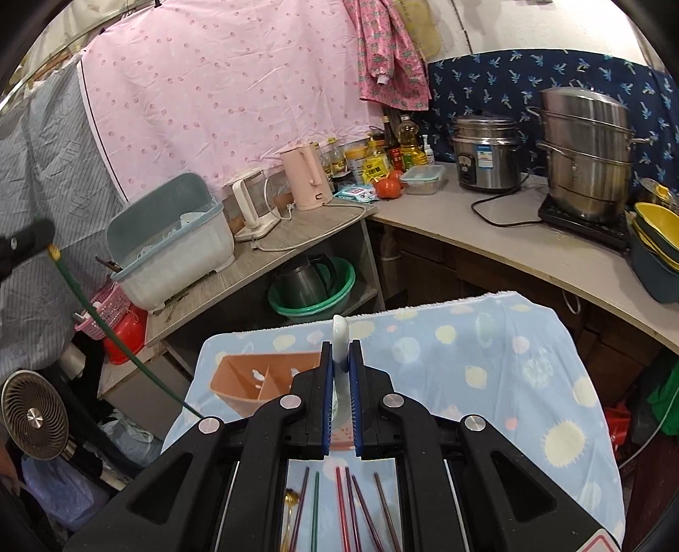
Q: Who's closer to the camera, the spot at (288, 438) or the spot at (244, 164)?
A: The spot at (288, 438).
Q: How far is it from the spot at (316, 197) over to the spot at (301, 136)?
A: 304 mm.
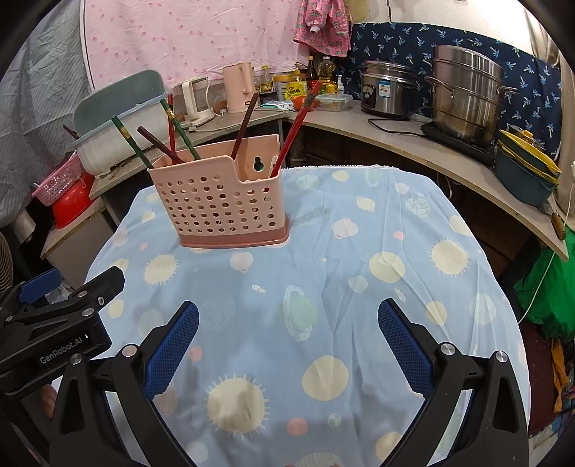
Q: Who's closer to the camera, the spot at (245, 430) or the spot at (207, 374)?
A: The spot at (245, 430).
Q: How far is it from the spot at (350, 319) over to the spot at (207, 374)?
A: 170 mm.
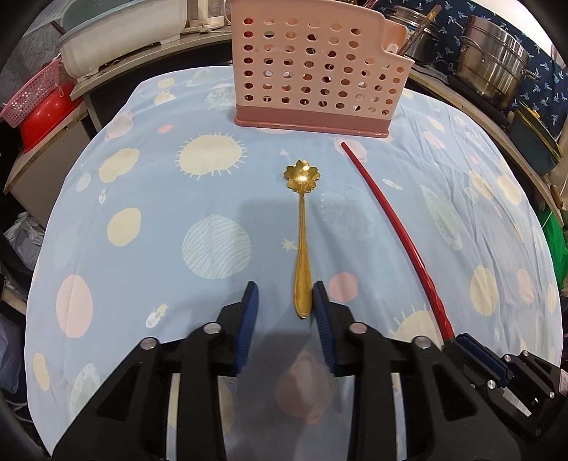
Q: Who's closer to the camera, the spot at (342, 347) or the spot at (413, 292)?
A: The spot at (342, 347).
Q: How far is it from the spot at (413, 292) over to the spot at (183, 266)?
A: 157 mm.
